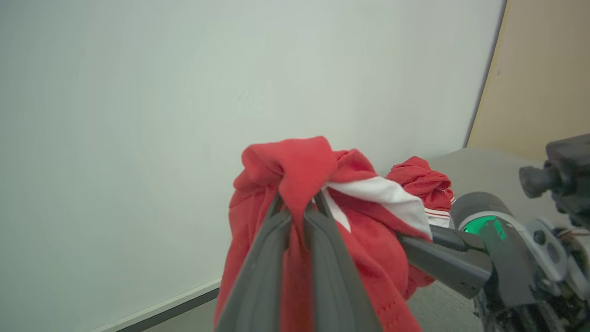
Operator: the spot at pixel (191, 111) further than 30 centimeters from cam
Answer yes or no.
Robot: Yes
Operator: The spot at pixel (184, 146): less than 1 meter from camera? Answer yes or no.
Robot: Yes
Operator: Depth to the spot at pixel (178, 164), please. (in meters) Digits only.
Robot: 0.498
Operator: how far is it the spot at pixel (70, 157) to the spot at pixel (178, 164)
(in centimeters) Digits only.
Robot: 18.4
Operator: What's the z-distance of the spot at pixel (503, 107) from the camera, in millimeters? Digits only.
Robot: 1101
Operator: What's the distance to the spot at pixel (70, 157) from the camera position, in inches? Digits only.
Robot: 15.1
